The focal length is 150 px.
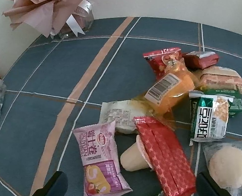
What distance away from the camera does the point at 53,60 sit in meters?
0.492

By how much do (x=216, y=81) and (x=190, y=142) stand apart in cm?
11.3

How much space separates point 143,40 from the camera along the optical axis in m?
0.448

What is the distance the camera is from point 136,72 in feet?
1.210

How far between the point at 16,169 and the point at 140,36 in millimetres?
507

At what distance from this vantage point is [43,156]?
0.877 ft

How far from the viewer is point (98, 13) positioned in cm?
53.3

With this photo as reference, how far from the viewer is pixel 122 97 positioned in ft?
1.083

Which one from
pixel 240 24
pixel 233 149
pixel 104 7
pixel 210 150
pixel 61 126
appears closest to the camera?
pixel 233 149

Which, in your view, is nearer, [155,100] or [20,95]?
[155,100]

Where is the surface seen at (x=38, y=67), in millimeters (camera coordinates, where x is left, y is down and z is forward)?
(298, -125, 486)

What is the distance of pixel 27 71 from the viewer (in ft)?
1.609

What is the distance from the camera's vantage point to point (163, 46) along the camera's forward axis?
1.364 ft

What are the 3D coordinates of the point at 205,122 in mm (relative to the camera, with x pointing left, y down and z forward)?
(-113, 29, 178)

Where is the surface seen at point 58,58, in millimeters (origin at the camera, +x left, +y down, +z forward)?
(217, -148, 491)

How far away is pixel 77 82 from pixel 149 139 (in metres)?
0.268

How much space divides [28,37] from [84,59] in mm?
490

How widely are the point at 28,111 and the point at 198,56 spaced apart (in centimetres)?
42.3

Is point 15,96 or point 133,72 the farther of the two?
point 15,96

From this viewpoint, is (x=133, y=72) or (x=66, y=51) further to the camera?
(x=66, y=51)

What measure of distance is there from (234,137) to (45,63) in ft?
1.931

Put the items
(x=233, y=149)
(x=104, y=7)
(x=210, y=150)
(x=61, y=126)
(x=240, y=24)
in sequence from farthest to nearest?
1. (x=104, y=7)
2. (x=240, y=24)
3. (x=61, y=126)
4. (x=210, y=150)
5. (x=233, y=149)

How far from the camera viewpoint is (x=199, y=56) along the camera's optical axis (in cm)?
24.4
